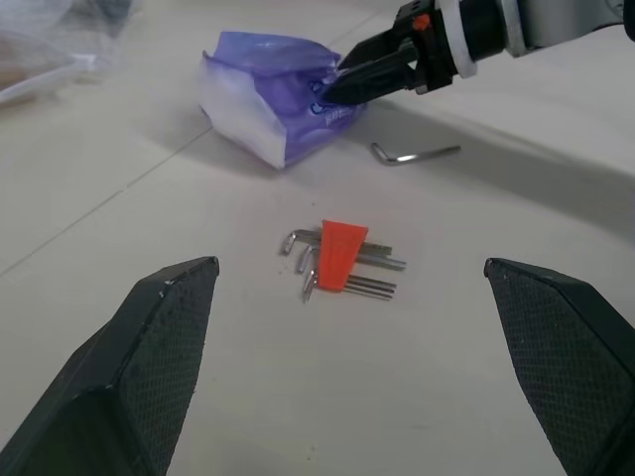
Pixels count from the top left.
Determine whether the spot at (417, 64) is positioned farther from the camera than the holder at pixel (343, 259). Reply YES or NO. Answer: YES
In this photo, does the loose key at pixel (407, 158) lie less than 70 cm from the point the shot was taken from? Reply YES or NO. Answer: YES
the depth at the spot at (555, 351), in centimetres? Answer: ~7 cm
For this image, determine the depth of the spot at (314, 198). Report lengths in centimetres. Answer: ~27 cm
does the spot at (232, 117) sit further than 60 cm away from the lens
Reply YES or NO. Answer: NO
Checking: how far is the spot at (308, 459) from my camera right now, in centimetres? Answer: ~16 cm
